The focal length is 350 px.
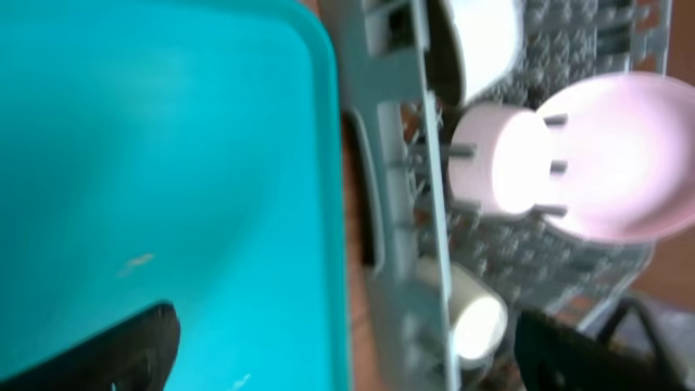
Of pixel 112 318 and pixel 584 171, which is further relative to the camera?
pixel 584 171

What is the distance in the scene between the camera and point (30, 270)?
202 millimetres

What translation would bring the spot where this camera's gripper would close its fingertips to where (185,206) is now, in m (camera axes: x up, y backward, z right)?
(0.027, -0.151, -0.114)

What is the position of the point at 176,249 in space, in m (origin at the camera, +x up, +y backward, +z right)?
(-0.037, -0.246, -0.121)

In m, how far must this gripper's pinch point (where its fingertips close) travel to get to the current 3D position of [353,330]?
0.281

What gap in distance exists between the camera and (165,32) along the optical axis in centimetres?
22.6

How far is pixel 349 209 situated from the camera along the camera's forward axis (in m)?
0.334

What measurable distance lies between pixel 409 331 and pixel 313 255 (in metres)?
0.112

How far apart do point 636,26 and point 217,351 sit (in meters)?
0.651

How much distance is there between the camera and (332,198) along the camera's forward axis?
1.010ft

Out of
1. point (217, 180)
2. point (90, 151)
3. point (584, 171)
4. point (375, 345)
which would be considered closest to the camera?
point (90, 151)

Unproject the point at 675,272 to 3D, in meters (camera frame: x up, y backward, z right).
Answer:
(-0.136, -0.632, 0.592)

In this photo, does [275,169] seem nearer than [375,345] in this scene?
Yes

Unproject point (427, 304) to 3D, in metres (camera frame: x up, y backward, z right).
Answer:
(-0.089, -0.291, 0.065)

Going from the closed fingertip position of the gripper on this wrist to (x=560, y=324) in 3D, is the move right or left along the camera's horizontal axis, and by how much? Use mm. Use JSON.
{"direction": "right", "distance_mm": 50}

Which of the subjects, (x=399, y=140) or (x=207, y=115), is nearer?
(x=207, y=115)

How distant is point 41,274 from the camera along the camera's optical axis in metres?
0.205

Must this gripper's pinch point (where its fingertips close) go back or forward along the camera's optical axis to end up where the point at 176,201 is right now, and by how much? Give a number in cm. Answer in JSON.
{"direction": "forward", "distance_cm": 14.7}

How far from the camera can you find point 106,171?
21.7 centimetres

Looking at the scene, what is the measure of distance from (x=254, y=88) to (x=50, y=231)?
0.517ft

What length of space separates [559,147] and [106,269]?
458 mm

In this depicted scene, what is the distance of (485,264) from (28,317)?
43.4cm

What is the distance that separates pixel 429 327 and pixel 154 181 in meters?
0.240

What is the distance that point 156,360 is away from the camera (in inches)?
3.34

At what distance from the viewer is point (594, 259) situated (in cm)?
51.5

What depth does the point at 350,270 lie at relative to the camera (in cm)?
34.5

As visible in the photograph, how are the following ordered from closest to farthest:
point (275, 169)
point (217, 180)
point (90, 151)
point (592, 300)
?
point (90, 151), point (217, 180), point (275, 169), point (592, 300)
